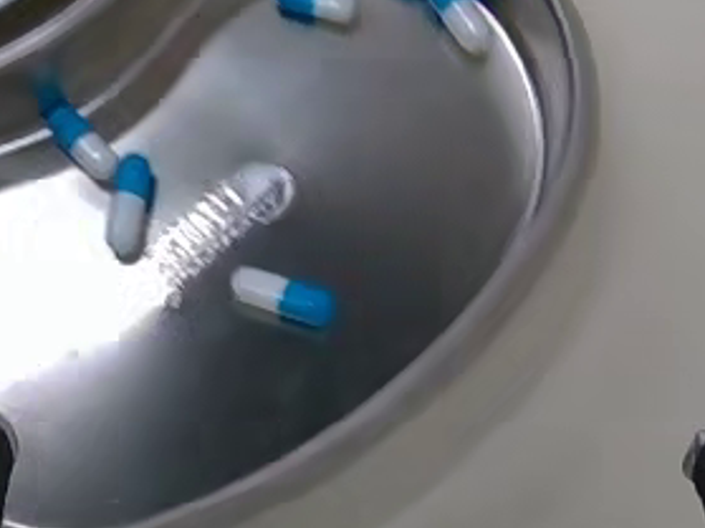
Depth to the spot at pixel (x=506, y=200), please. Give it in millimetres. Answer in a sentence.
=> Relative to the camera, the spot at pixel (x=506, y=200) sits at a depth of 220 mm.
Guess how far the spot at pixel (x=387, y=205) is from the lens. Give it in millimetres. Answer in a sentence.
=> Along the camera's viewing axis, the spot at pixel (x=387, y=205) is 220 mm out.
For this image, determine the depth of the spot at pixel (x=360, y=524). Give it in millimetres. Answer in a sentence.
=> The z-distance from the camera to the spot at pixel (x=360, y=524) is 192 mm.
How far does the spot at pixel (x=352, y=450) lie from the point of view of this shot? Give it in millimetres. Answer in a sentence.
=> The depth at the spot at pixel (x=352, y=450) is 180 mm.
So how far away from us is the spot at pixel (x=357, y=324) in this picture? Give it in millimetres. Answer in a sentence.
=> The camera sees the spot at pixel (x=357, y=324) at a depth of 207 mm.
